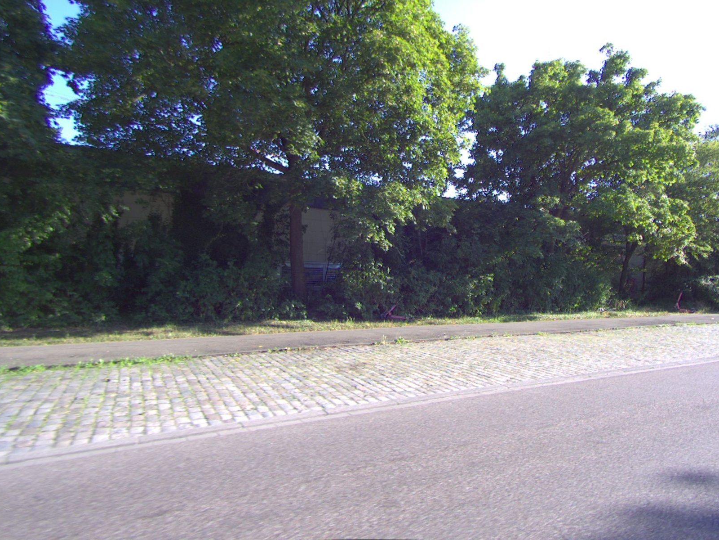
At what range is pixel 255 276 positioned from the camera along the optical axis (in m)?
14.1

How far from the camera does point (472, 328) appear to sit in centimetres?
1307

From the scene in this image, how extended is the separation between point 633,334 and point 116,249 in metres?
17.7

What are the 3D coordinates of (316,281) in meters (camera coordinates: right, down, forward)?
(-1.64, 0.43, 17.20)

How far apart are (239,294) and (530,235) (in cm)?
1099

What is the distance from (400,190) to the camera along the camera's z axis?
12469mm

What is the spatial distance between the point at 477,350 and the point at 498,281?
31.7 ft

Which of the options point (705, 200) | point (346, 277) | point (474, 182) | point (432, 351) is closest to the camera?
point (432, 351)

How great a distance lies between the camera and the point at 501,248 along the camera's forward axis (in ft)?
59.6

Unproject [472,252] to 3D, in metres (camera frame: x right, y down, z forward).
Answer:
(4.52, -0.69, 17.61)

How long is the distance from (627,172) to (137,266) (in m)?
20.0

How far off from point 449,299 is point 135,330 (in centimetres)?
1132

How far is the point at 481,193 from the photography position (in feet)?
72.8

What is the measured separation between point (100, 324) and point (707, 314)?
79.4 feet

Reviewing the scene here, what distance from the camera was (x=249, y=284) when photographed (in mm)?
13823

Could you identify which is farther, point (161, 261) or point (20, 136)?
point (161, 261)

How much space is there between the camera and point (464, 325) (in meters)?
13.7

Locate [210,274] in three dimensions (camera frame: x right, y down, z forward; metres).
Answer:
(-4.29, 0.14, 12.96)

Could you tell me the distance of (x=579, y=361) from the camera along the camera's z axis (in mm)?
8634

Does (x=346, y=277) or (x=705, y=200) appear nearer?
(x=346, y=277)

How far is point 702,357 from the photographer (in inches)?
364

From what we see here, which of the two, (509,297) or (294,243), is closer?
(294,243)

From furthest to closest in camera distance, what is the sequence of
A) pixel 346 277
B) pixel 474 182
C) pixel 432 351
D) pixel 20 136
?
pixel 474 182 → pixel 346 277 → pixel 20 136 → pixel 432 351
